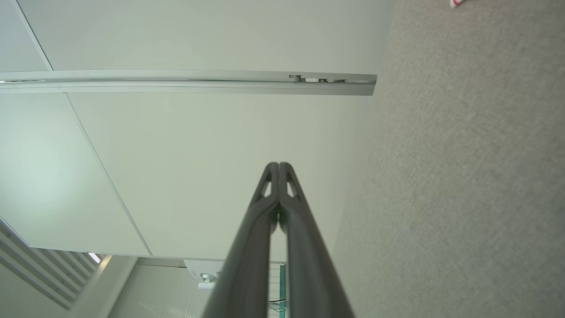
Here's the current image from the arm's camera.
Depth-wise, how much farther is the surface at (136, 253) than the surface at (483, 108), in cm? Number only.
95

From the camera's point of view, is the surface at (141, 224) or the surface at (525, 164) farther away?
surface at (141, 224)

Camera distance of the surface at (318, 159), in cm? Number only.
82

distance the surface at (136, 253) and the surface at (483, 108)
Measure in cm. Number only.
142

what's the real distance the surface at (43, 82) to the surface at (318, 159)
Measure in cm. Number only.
96

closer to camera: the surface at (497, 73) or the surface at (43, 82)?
surface at (497, 73)

